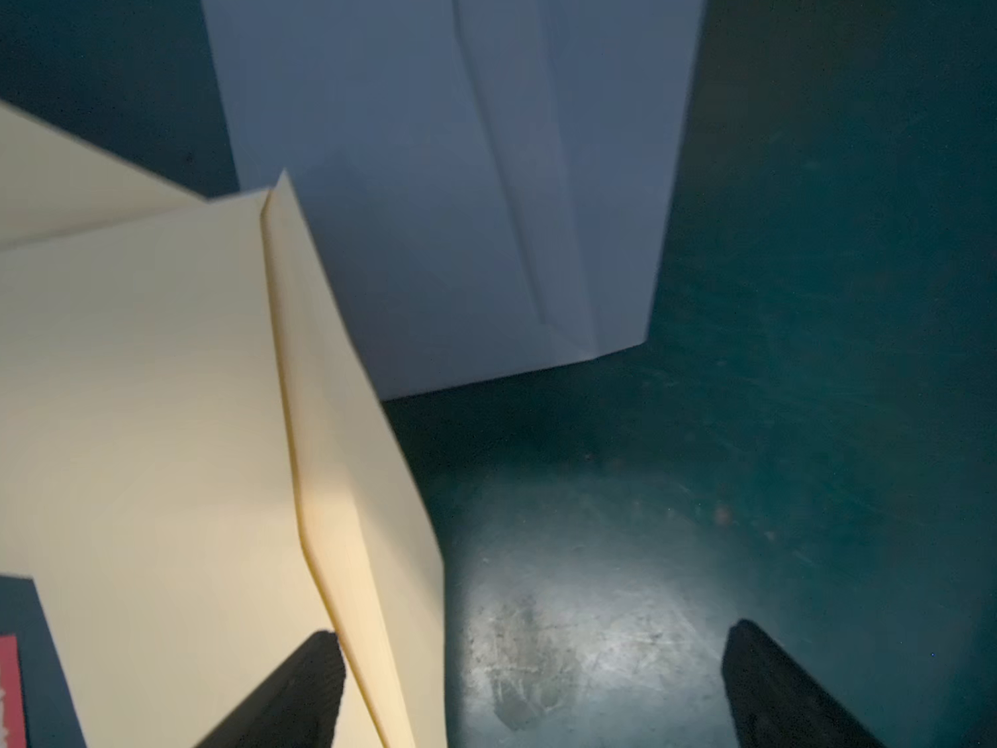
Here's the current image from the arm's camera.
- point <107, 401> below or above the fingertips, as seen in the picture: above
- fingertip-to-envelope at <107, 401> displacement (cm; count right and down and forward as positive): (-14.3, -1.4, 7.0)
